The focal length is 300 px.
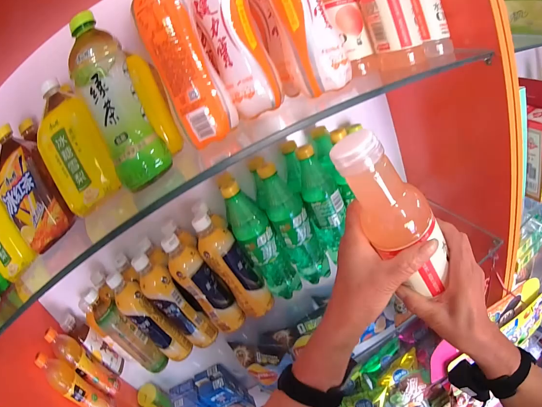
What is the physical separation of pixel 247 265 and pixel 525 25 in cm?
71.0

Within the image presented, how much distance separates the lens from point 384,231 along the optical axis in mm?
241

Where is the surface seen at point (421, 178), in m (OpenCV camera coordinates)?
(0.357, -0.066, 0.647)

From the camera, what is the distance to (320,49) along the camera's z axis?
268 millimetres

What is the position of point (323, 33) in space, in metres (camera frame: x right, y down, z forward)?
(0.044, -0.172, 0.263)

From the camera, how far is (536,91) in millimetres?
401

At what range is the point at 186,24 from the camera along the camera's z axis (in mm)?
267

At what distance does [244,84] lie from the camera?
31.2cm

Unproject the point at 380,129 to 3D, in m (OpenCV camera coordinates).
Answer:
(0.223, -0.158, 0.579)

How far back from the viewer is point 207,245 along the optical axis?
46.9 centimetres

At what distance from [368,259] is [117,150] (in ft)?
0.869

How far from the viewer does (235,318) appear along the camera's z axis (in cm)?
52.8

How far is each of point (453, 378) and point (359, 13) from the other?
1.546 feet

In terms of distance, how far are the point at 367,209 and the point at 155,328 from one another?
446 millimetres

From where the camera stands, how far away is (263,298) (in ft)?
1.696

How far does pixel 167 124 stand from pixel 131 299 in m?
0.302

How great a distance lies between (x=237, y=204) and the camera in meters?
0.470

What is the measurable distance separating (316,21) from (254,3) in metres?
0.106
